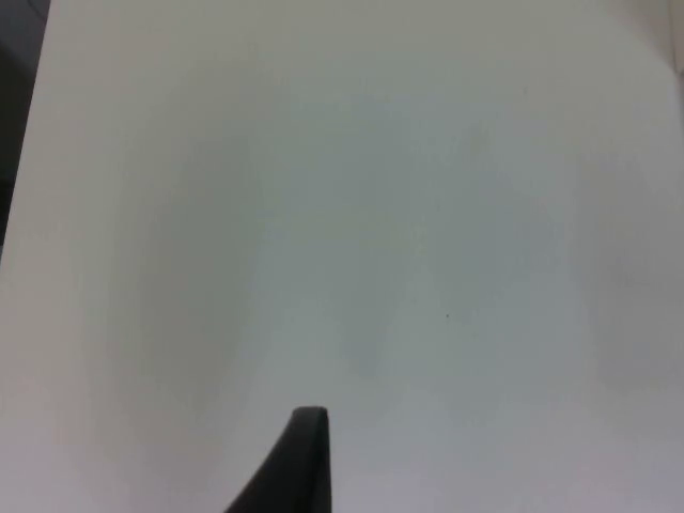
the surface at <459, 345> depth value - 16.3 inches
the surface at <521, 80> depth value - 18.4 inches
the surface at <259, 402> depth value - 16.4 inches
